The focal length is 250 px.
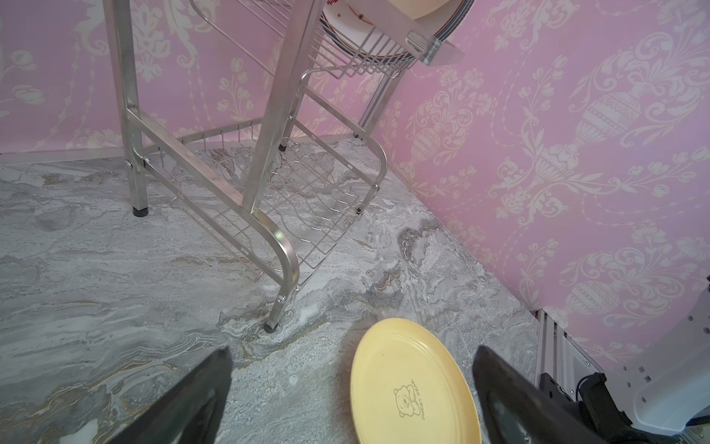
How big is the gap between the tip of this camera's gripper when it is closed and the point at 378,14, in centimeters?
15.8

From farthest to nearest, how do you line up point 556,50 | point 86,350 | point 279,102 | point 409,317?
point 556,50, point 409,317, point 86,350, point 279,102

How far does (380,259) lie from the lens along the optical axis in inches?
19.83

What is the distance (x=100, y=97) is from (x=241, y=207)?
31.3 cm

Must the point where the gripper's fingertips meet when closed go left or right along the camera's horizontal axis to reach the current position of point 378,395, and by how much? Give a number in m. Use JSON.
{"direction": "right", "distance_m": 0.036}

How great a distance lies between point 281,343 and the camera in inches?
12.49

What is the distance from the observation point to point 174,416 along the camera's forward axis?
64 millimetres

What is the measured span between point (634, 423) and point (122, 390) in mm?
590

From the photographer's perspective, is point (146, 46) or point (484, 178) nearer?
point (146, 46)

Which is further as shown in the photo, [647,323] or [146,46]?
[647,323]

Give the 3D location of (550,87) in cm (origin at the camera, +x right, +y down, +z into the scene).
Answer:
(44.8, -27.5, 56.3)

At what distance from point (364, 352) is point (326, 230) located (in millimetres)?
216

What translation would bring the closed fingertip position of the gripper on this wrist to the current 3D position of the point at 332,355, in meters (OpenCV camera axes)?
(-0.026, 0.124, 0.245)

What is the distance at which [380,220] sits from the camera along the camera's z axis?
59.1 centimetres

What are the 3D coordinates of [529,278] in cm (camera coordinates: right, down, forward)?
(48.7, 15.6, 68.3)

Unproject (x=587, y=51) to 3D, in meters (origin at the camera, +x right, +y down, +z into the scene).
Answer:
(0.488, -0.321, 0.514)

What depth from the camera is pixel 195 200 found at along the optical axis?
0.391m

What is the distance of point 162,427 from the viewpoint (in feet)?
0.200

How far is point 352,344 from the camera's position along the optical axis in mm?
364

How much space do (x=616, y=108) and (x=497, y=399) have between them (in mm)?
705

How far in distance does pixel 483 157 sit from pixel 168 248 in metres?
0.720

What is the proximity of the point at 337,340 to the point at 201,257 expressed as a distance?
0.713 ft

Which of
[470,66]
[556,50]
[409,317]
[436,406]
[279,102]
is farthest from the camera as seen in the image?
[470,66]

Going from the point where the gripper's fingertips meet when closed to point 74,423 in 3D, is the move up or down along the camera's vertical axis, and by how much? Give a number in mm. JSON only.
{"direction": "down", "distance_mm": 107}

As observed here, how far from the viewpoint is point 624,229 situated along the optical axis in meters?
0.546

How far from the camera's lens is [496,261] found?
72.3cm

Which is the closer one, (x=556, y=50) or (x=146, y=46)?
(x=146, y=46)
